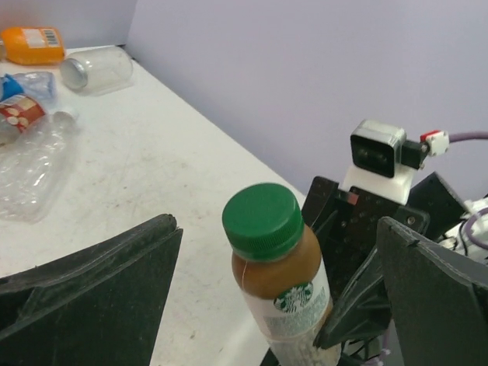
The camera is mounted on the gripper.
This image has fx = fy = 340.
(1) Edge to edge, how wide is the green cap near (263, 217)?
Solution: 1.5 in
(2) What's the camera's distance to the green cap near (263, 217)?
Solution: 6.4 in
